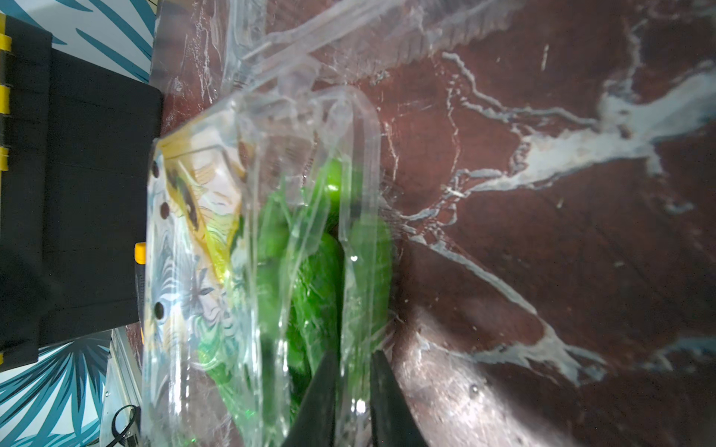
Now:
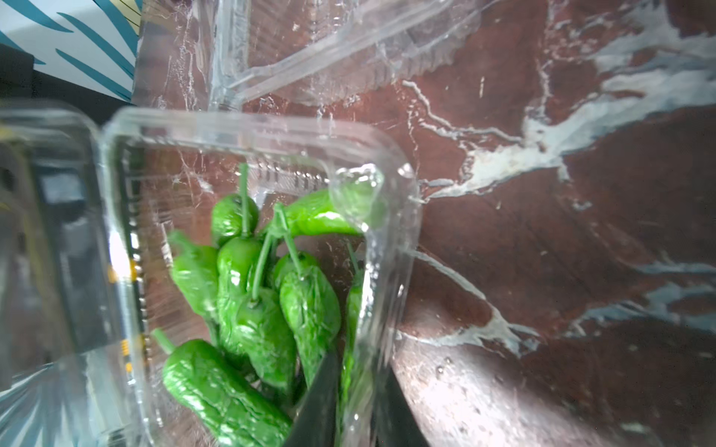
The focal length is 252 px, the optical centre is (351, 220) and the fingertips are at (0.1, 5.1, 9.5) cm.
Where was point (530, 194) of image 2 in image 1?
[605, 191]
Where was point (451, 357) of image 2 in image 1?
[489, 376]
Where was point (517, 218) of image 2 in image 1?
[585, 219]
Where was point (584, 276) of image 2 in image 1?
[677, 297]
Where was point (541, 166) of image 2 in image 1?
[623, 156]
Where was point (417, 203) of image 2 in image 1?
[455, 197]
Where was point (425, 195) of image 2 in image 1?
[465, 188]
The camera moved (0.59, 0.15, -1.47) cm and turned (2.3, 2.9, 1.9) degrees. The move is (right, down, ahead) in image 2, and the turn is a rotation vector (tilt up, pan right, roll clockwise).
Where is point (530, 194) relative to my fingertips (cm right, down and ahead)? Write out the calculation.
Match in image 1: (605, 191)
Lens distortion: small
With the camera's turn undone = (605, 191) rotated by (-2.3, -2.9, -1.9) degrees = (579, 195)
Disparity in x = 579 - 530 = 49 px
Pixels from centre = 579 - 351 = 228 px
Depth = (focal length · move right - pixels from centre · move ahead) / disparity = (252 · 0.59 - 228 · (-1.47)) / 49 = (148.68 - (-335.16)) / 49 = 483.84 / 49 = 9.9 cm
Right of the camera = (x - centre x) · depth / focal length = (530 - 351) · 9.9 / 252 = 7.0 cm
Down from the camera = (y - centre y) · depth / focal length = (194 - 220) · 9.9 / 252 = -1.0 cm
From the fingertips = (right, down, depth) - fingertips = (7.0, -1.0, 9.9) - (0.1, 5.1, 9.5) = (6.9, -6.1, 0.4) cm
Between the fingers? no
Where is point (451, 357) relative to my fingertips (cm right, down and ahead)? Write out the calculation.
Match in image 1: (489, 376)
Lens distortion: small
With the camera's turn undone = (489, 376) rotated by (-2.3, -2.9, -1.9) degrees = (481, 381)
Disparity in x = 481 - 451 = 30 px
Pixels from centre = 481 - 351 = 130 px
Depth = (focal length · move right - pixels from centre · move ahead) / disparity = (252 · 0.59 - 130 · (-1.47)) / 30 = (148.68 - (-191.1)) / 30 = 339.78 / 30 = 11.3 cm
Right of the camera ≈ 4.5 cm
Down from the camera ≈ 5.8 cm
From the fingertips = (right, down, depth) - fingertips = (4.5, 5.8, 11.3) - (0.1, 5.1, 9.5) = (4.4, 0.7, 1.8) cm
Between the fingers? maybe
